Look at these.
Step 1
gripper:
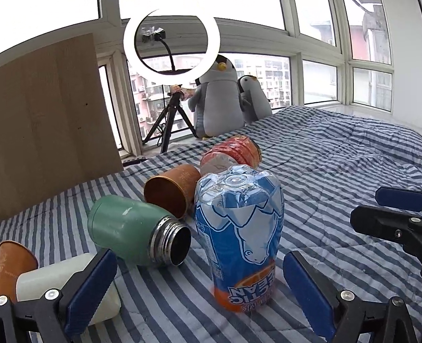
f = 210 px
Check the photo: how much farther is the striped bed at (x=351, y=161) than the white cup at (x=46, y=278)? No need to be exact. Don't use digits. Twenty-eight centimetres.
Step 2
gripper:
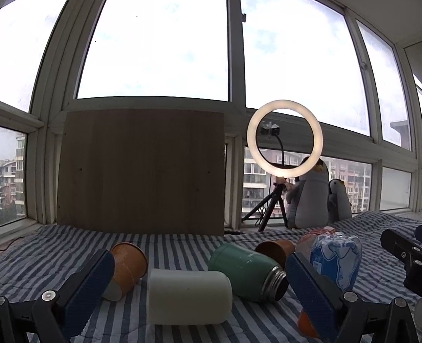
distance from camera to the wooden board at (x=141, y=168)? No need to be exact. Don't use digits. Sixty-one centimetres.
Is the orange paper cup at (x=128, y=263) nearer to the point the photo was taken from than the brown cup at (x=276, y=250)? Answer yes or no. Yes.
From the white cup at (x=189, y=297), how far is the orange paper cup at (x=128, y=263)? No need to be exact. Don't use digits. Twelve centimetres.
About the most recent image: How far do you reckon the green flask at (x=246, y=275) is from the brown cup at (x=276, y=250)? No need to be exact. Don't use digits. Twelve centimetres.
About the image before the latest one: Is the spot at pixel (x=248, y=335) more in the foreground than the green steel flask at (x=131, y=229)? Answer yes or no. Yes.
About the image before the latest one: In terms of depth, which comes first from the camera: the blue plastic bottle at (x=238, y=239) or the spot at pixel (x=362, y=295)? The blue plastic bottle at (x=238, y=239).
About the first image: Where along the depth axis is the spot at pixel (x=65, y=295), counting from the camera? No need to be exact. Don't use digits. Six centimetres.
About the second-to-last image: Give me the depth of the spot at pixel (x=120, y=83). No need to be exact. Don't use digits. Fifty-three centimetres.
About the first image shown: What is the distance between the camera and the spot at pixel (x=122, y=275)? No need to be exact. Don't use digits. Twenty-one centimetres.
